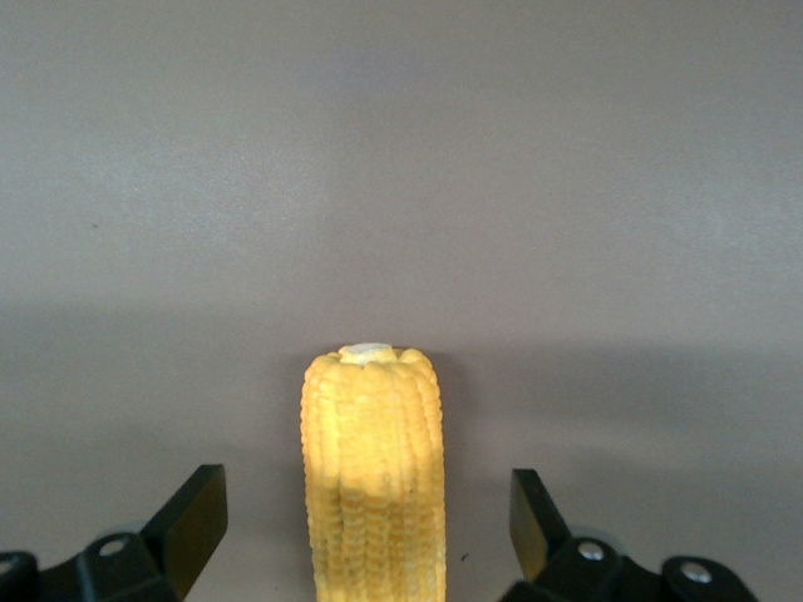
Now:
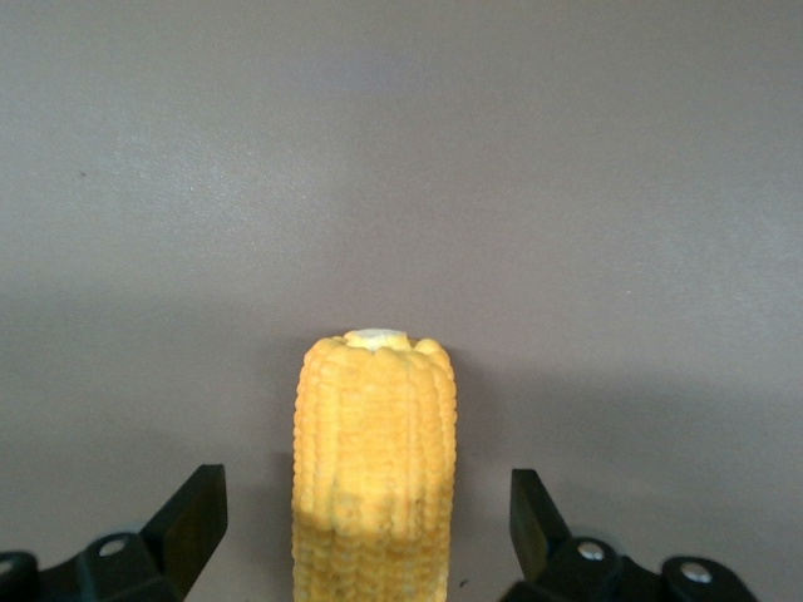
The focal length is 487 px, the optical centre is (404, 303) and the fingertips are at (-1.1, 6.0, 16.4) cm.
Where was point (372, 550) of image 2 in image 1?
[376, 535]
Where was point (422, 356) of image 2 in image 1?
[405, 366]
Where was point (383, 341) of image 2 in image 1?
[371, 356]
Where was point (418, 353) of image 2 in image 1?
[402, 363]
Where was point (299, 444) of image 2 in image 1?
[306, 450]
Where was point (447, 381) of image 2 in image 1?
[429, 386]
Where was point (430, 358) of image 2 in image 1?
[413, 366]
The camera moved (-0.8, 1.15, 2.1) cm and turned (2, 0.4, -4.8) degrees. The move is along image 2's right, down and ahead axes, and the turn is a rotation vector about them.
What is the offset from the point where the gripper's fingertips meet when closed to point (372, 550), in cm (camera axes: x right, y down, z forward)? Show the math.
In image 1: (376, 535)
Lens distortion: small
Corrected for the turn = (376, 535) rotated by (-2, -0.4, 4.8) degrees = (352, 553)
Disparity in x = 352 - 372 = -20 px
Pixels from centre = 352 - 404 = -52 px
Depth = (focal length * move right - pixels from centre * move ahead) / disparity = (487 * (-0.8) - (-52) * 2.1) / (-20) = (-389.6 - (-109.2)) / (-20) = -280.4 / (-20) = 14.0 cm
Right of the camera = (x - centre x) * depth / focal length = (372 - 404) * 14.0 / 487 = -0.9 cm
Down from the camera = (y - centre y) * depth / focal length = (550 - 303) * 14.0 / 487 = 7.1 cm
From the fingertips = (right, down, depth) - fingertips = (-0.9, 7.1, 14.0) - (-1.1, 6.0, 16.4) = (0.2, 1.1, -2.4) cm
Would the fingertips close on that exact spot? yes
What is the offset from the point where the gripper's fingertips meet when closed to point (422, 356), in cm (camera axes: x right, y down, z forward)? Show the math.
In image 1: (405, 366)
Lens distortion: small
Corrected for the turn = (405, 366) rotated by (-2, -0.4, 4.8) degrees = (396, 383)
Disparity in y = 383 - 356 = 27 px
Pixels from centre = 383 - 303 = 80 px
Depth = (focal length * move down - pixels from centre * move ahead) / disparity = (487 * 1.15 - 80 * 2.1) / 27 = (560.05 - 168) / 27 = 392.05 / 27 = 14.5 cm
Right of the camera = (x - centre x) * depth / focal length = (422 - 404) * 14.5 / 487 = 0.5 cm
Down from the camera = (y - centre y) * depth / focal length = (356 - 303) * 14.5 / 487 = 1.6 cm
From the fingertips = (right, down, depth) - fingertips = (0.5, 1.6, 14.5) - (-1.1, 6.0, 16.4) = (1.6, -4.4, -1.9) cm
Would the fingertips close on that exact spot? no
